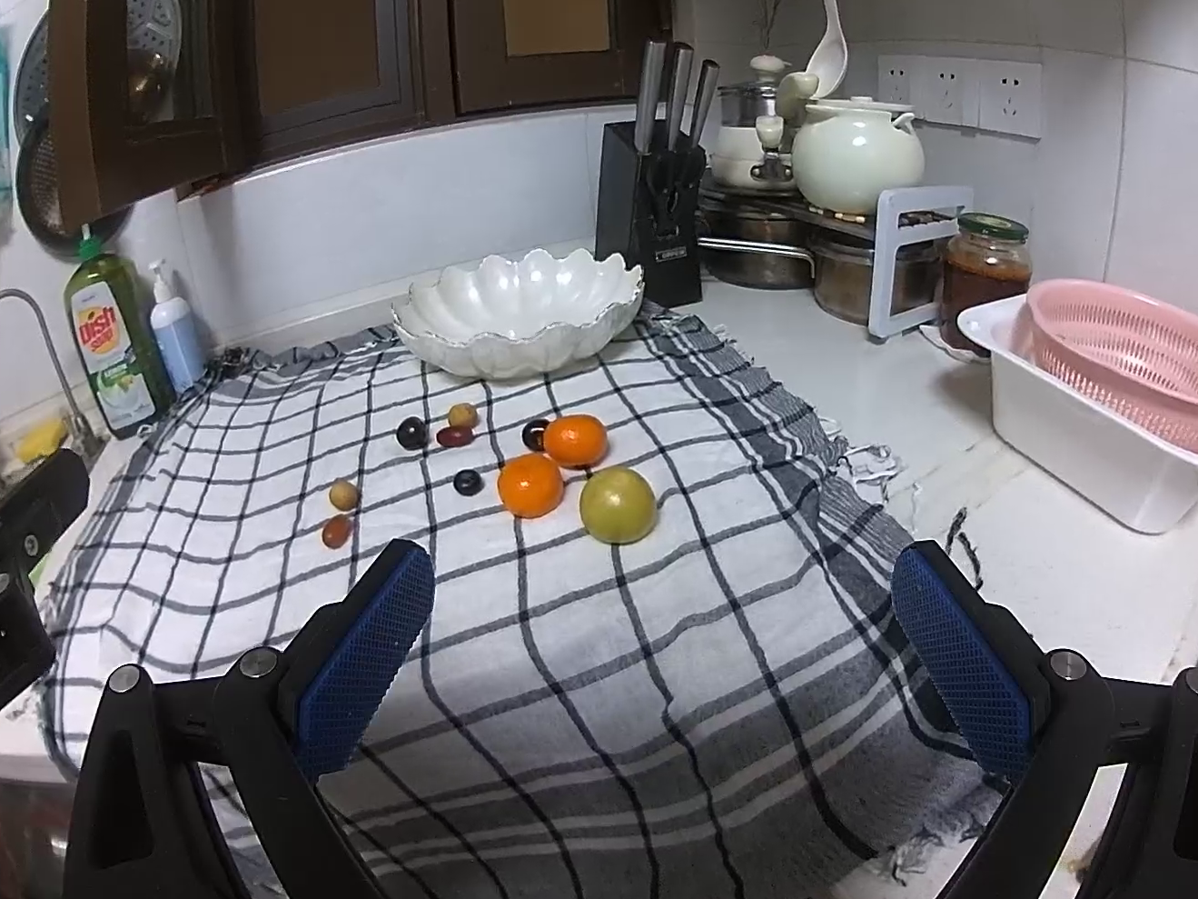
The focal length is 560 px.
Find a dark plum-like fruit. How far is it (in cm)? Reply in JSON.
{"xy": [534, 434], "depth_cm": 43.3}
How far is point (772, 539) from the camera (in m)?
0.341
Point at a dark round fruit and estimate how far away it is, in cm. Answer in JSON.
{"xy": [410, 434], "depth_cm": 43.9}
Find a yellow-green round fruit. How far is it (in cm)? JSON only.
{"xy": [618, 505], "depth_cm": 33.3}
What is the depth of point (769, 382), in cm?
50.9
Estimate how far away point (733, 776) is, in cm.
20.5
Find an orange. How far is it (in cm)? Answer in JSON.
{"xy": [529, 485], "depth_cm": 36.0}
